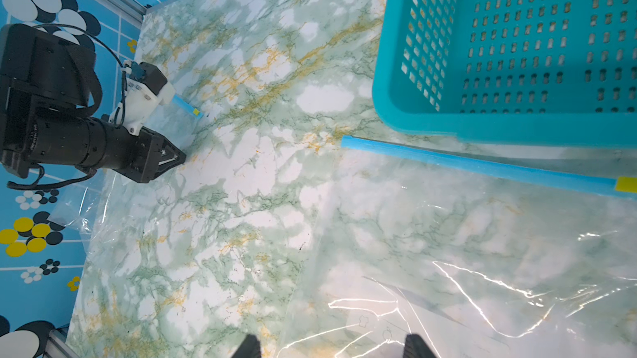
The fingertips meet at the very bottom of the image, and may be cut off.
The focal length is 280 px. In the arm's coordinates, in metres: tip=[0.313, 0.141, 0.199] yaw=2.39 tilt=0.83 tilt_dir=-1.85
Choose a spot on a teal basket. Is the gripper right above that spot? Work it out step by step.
Teal basket: at (546, 48)
Spot straight below the gripper: (416, 300)
Error right in the image ~ 0.126 m
Error up in the image ~ 0.201 m
Image right, in the arm's axes = (cos(yaw), sin(yaw)) = (cos(2.39), sin(2.39)) = (-0.731, 0.683)
Image up, in the arm's axes = (-sin(yaw), cos(yaw)) = (-0.683, -0.731)
Move = error right * image right + error up * image up = 0.126 * (-0.731, 0.683) + 0.201 * (-0.683, -0.731) = (-0.229, -0.061) m
New position = tip + move = (0.313, 0.141) + (-0.229, -0.061) = (0.084, 0.080) m
Distance to move = sqrt((-0.229)**2 + (-0.061)**2) = 0.237 m
Lined up (within 0.02 m)? 0.237 >= 0.02, so no
